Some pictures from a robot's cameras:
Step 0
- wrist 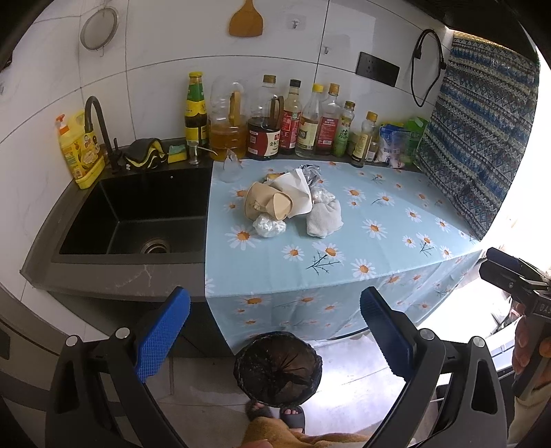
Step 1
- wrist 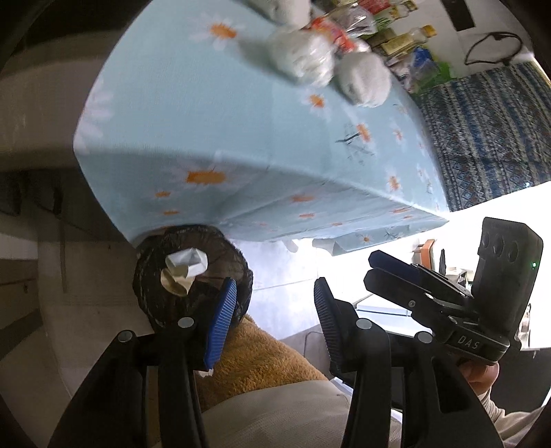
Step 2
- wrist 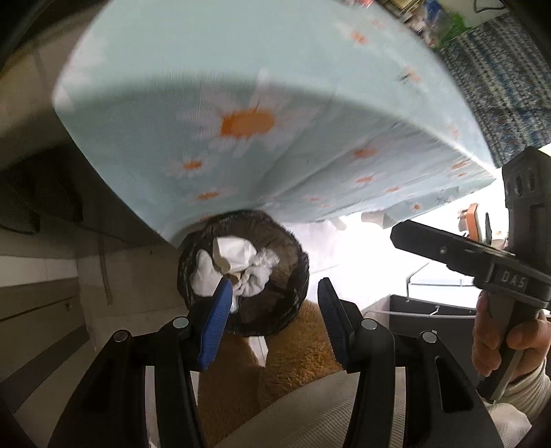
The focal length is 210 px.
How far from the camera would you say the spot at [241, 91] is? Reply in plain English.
6.5 cm.
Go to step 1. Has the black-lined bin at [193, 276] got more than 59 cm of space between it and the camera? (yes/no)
no
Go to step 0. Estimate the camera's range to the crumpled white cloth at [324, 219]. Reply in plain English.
41.1 cm from the camera.
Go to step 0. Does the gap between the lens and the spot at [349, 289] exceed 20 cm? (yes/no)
yes
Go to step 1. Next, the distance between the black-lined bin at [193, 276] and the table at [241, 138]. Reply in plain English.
That's roughly 41.7 cm.
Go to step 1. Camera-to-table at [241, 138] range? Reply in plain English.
Looks like 11.1 cm.
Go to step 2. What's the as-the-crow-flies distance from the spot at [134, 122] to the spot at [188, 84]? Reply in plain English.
About 2.7 cm.
